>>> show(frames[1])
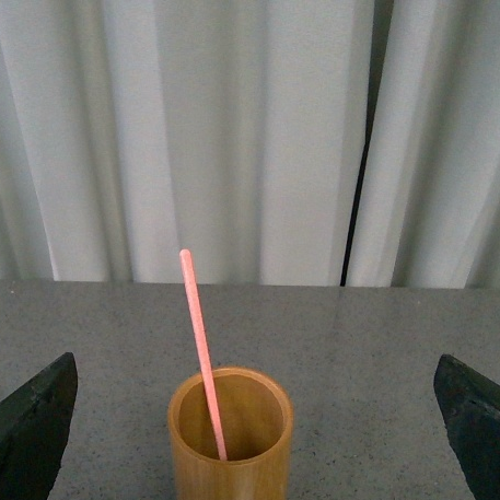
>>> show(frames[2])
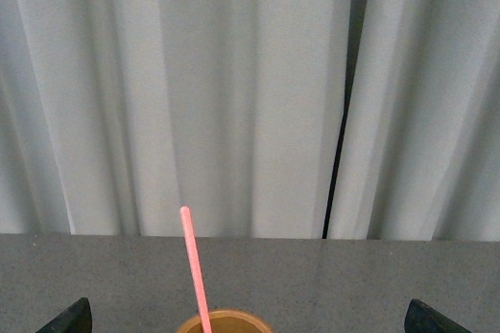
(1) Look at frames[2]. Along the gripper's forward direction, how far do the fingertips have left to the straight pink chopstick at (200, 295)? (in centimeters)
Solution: 16.0
